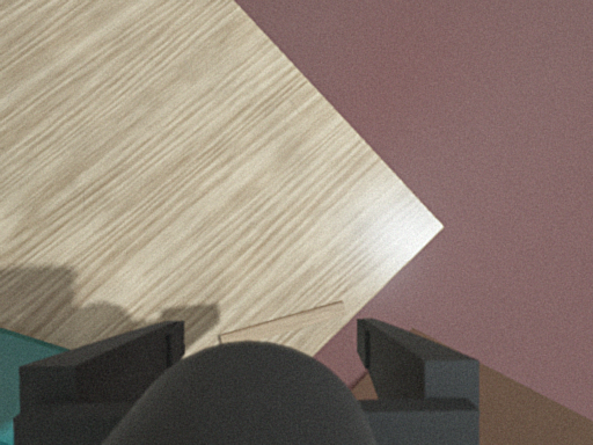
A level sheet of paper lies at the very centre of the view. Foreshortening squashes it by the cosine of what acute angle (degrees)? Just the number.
7
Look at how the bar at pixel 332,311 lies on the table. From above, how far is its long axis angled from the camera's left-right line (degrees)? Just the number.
15
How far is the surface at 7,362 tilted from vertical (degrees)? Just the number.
90
